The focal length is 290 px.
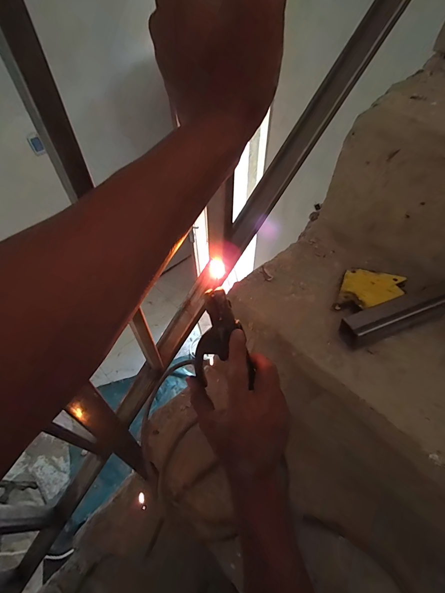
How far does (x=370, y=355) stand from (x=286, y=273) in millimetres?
166

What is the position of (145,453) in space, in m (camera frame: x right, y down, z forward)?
(-0.132, 0.270, 0.503)

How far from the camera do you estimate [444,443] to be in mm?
321

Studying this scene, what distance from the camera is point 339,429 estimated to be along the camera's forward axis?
400 mm

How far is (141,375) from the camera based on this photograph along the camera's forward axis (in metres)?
0.433

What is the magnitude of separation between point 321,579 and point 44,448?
8.259ft

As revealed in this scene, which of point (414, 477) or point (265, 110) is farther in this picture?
point (414, 477)

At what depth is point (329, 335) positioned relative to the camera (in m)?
0.399

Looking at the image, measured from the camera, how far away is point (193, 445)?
496 millimetres

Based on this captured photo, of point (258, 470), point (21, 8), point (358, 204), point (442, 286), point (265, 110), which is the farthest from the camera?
point (358, 204)

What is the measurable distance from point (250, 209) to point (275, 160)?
66mm

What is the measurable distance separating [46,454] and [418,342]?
2.741 m

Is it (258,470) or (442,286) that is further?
(442,286)

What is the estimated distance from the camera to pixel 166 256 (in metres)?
0.185

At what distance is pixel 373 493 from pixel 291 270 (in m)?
0.343

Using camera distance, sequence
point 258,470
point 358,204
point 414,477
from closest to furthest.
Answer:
point 258,470
point 414,477
point 358,204

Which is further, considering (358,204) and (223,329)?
(358,204)

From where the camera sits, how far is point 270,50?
0.538ft

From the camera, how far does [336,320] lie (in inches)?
16.11

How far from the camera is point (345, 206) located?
0.470 metres

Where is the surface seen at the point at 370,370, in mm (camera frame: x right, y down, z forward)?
(186, 93, 368)

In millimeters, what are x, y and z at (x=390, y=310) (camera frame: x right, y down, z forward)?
(218, 19, 380)

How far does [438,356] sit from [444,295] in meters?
0.080
